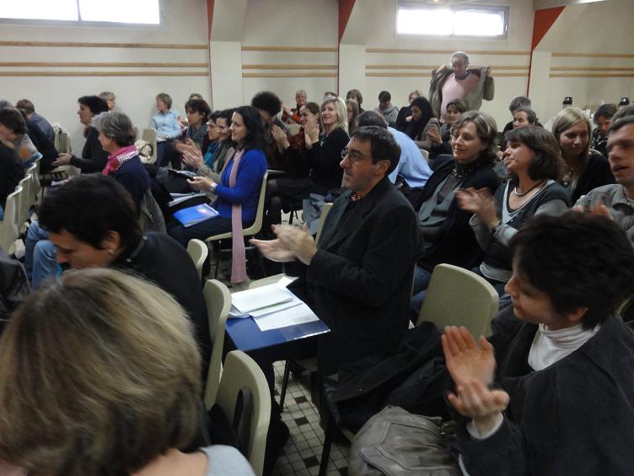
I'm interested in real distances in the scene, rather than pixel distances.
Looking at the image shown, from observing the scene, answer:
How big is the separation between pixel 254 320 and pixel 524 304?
3.67ft

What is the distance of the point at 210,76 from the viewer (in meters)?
8.02

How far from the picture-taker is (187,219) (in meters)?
3.68

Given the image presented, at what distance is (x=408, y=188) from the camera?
12.7 ft

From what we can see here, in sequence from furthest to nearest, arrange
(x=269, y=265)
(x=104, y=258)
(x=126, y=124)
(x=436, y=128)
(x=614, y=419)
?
(x=436, y=128), (x=269, y=265), (x=126, y=124), (x=104, y=258), (x=614, y=419)

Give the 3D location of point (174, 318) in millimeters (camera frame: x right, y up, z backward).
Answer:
(-248, -140, -875)

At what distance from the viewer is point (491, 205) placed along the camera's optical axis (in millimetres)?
2433

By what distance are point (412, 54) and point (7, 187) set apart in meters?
7.46

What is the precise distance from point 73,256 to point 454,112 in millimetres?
4470

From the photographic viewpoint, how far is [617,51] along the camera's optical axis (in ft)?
36.0

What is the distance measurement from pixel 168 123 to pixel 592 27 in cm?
904

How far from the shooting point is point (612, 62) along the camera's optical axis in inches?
434

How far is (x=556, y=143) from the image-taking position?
2499 millimetres

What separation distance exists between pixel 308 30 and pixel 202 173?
508 cm

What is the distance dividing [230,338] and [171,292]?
34 cm

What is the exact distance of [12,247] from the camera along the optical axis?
12.5 feet

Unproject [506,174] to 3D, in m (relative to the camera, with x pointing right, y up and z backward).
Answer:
(1.11, 0.37, -2.94)

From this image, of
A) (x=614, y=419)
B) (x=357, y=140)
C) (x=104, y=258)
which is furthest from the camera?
(x=357, y=140)

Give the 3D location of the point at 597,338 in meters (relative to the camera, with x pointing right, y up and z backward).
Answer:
(0.63, -0.22, -1.12)

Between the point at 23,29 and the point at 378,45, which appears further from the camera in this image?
the point at 378,45

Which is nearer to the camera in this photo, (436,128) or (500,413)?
(500,413)

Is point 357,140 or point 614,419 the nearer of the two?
point 614,419

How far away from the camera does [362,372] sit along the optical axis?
177 cm
